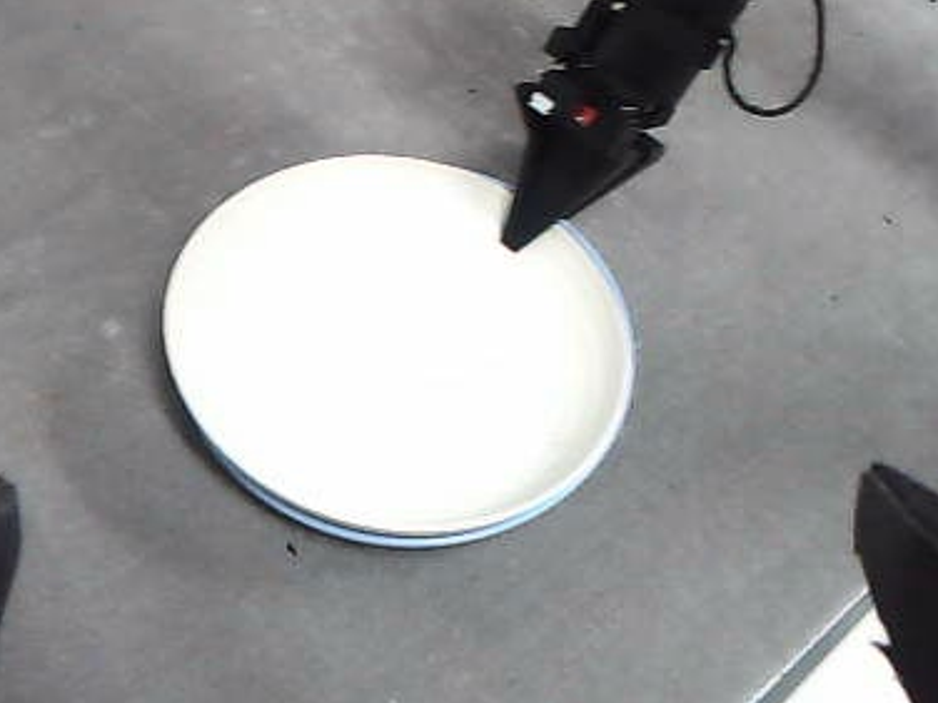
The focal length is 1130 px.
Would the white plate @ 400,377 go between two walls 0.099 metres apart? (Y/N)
N
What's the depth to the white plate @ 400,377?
19.7 inches
